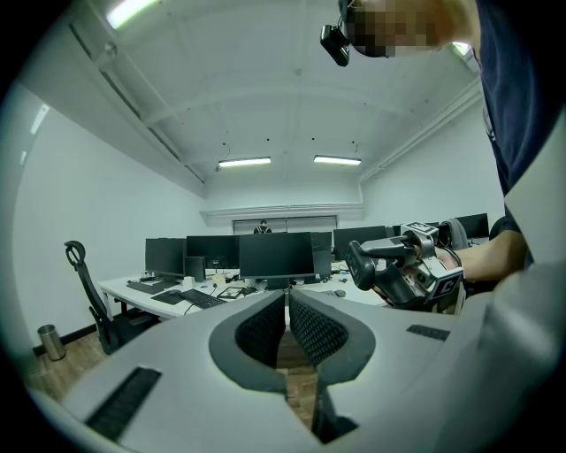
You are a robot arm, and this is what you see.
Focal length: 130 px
At what distance from the camera does the point at (324, 187) appear? Answer in feet. No need to be exact. -> 13
What is the distance between the camera and the point at (261, 275)? Answer in feet. No need to be exact. -> 3
Of the point at (270, 153) and the point at (317, 110), which lies nearer to the camera? -> point at (317, 110)
Checking: how far is the point at (324, 187) from the point at (270, 153)? Answer in feet. No need to be exact. -> 6
